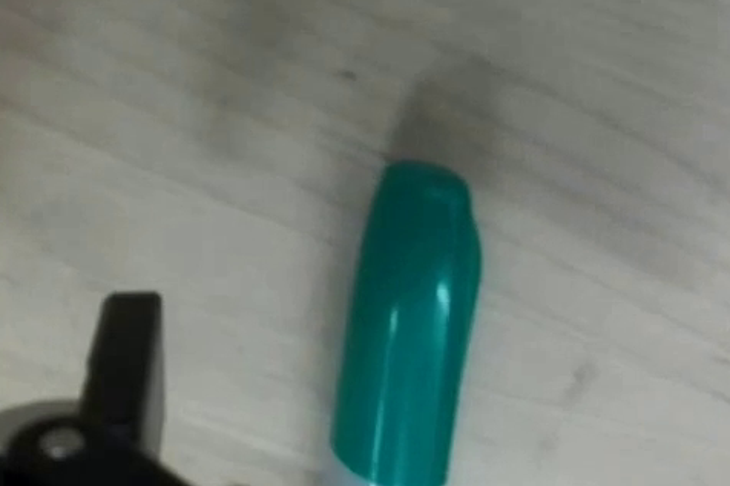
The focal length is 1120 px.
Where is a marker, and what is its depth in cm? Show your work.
Location: (411, 310)
Edge pixels: (343, 364), (459, 384)
Apparent span = √((459 - 343)² + (384 - 364)²) = 118 px
Real span ≈ 1.8 cm
Distance from the camera = focal length · real span / apparent span = 1120 · 1.8 / 118 = 17.1 cm
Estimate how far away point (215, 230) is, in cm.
18.6
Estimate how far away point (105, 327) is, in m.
0.140
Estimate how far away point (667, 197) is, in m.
0.181
